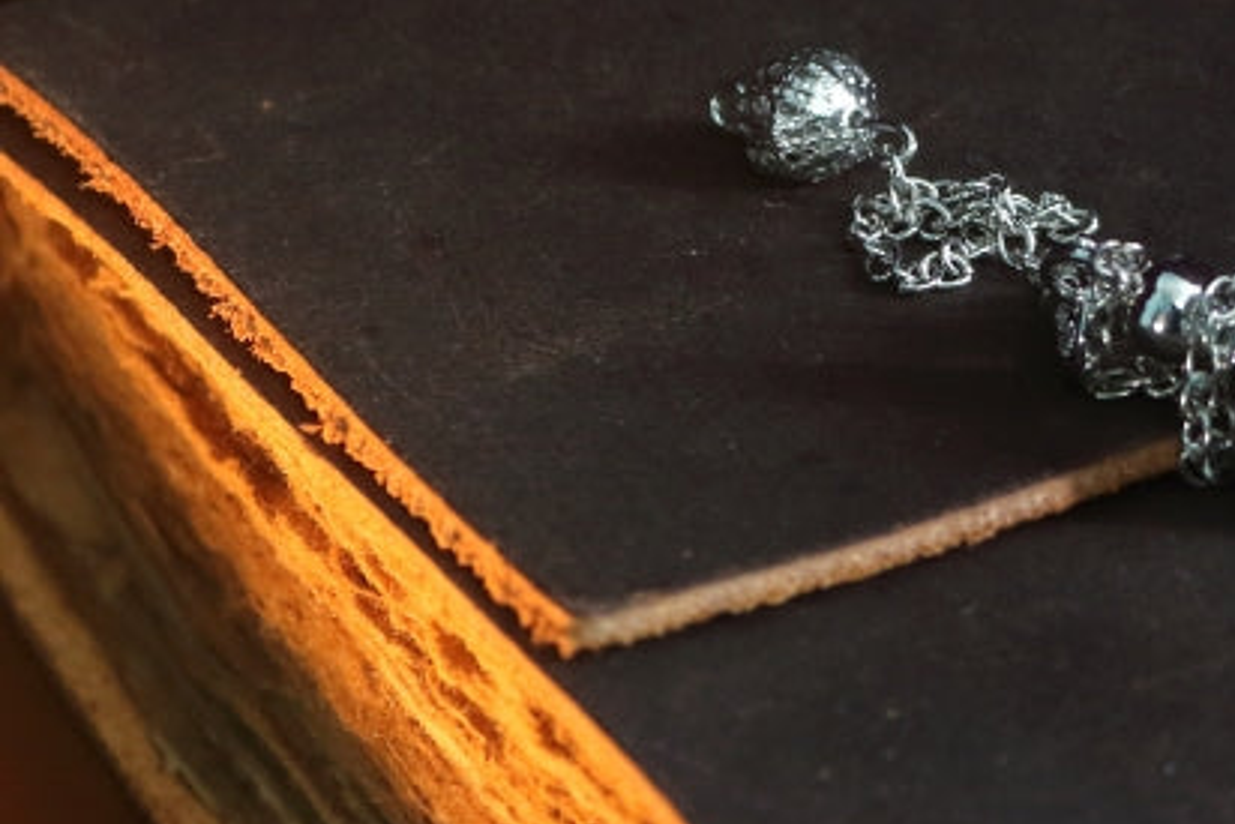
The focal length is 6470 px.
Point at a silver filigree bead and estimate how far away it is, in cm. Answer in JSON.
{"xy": [804, 115], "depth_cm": 49.7}
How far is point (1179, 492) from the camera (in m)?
0.472
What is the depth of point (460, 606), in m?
0.463
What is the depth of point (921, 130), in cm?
50.5
